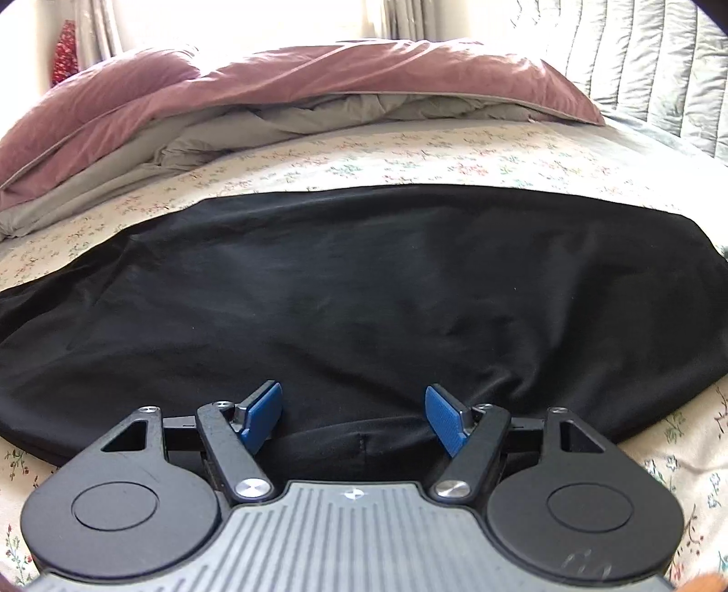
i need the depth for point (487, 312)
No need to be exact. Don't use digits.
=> Eighteen centimetres
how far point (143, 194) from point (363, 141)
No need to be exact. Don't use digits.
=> Thirty-seven centimetres
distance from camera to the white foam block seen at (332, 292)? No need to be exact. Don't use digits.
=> Not in the image
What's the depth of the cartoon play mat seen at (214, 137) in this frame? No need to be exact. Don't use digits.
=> Not in view
